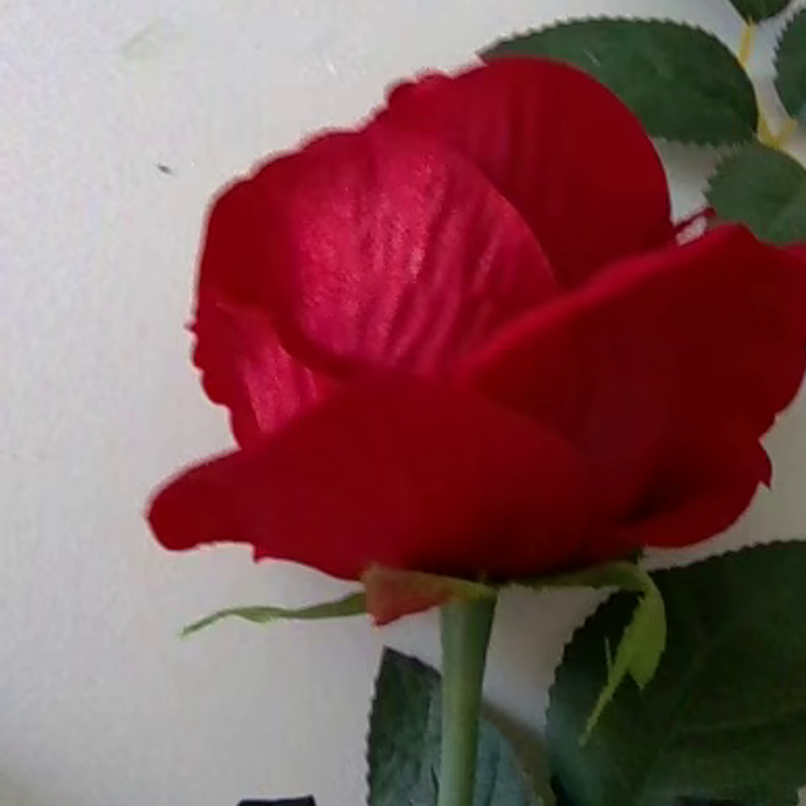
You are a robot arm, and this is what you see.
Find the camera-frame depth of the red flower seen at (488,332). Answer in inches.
3.5

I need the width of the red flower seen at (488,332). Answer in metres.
0.078

